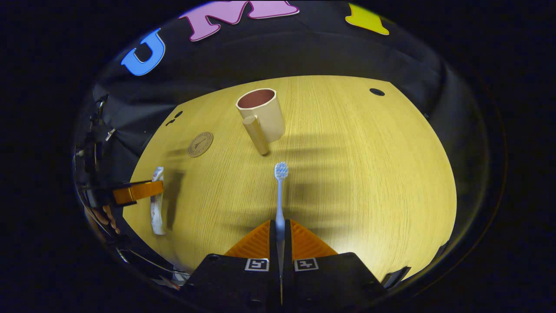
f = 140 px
point (388,121) depth from viewpoint	26.8 cm
the coaster near (200,144) compared to point (238,222), nearer	point (238,222)
closer: the beige cup near (263,112) or point (200,79)	the beige cup near (263,112)
point (375,79) camera depth	38.6 cm
farther from lens, point (214,174) or point (289,191)	point (214,174)
